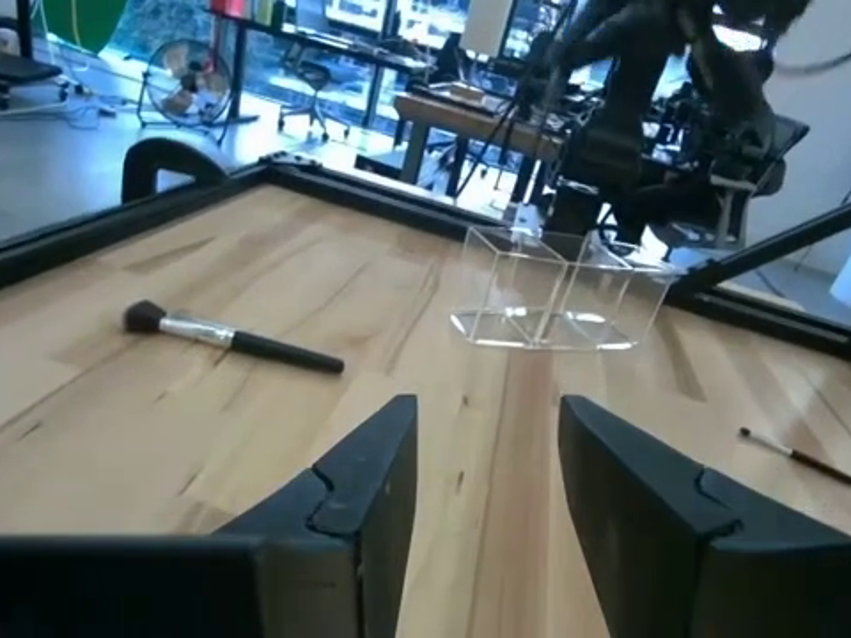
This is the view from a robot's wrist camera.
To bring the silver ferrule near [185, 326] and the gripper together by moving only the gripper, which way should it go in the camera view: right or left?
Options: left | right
left
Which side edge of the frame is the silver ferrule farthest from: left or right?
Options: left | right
right
